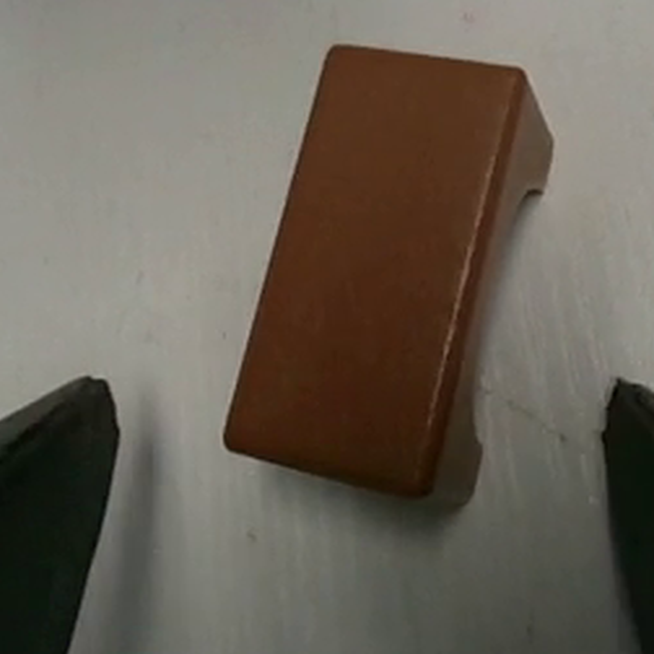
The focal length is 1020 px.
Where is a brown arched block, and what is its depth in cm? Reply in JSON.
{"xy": [421, 154], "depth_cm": 13.6}
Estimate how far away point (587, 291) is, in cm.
15.7
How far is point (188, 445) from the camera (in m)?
0.17
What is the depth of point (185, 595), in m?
0.16
